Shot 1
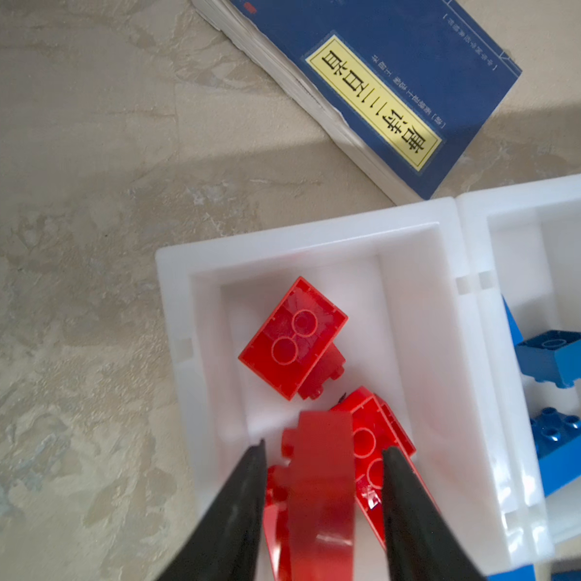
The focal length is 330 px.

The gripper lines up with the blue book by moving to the right.
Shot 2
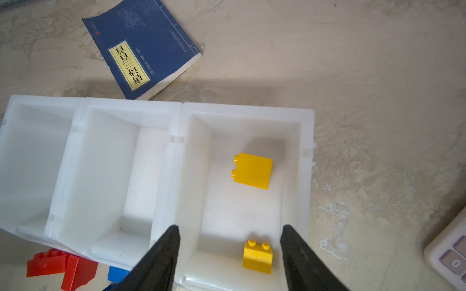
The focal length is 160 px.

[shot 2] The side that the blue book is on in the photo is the left.
